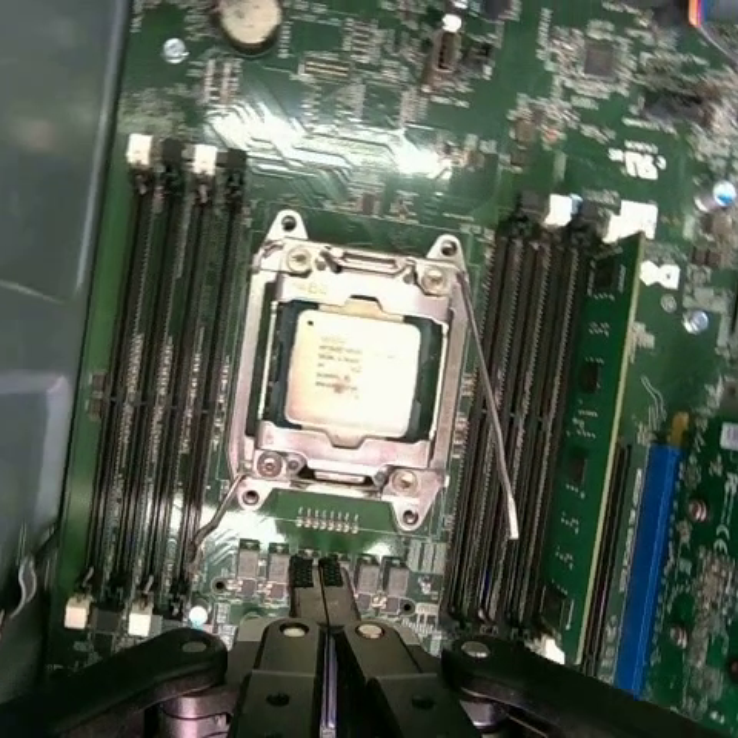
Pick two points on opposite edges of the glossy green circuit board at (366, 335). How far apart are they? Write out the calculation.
Actual span ≈ 23.2 cm
Opposite edges: (87, 329), (730, 343)
Apparent span = sqrt((730 - 87)^2 + (343 - 329)^2) = 643 px
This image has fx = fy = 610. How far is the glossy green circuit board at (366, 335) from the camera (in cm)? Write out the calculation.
Distance = focal length * actual span / apparent span = 610 * 23.2 / 643 = 22.0 cm
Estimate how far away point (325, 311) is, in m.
0.21
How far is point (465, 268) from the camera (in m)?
0.21
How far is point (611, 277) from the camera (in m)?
0.20
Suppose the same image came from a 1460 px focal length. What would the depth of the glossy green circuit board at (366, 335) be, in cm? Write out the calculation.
Distance = focal length * actual span / apparent span = 1460 * 23.2 / 643 = 52.7 cm
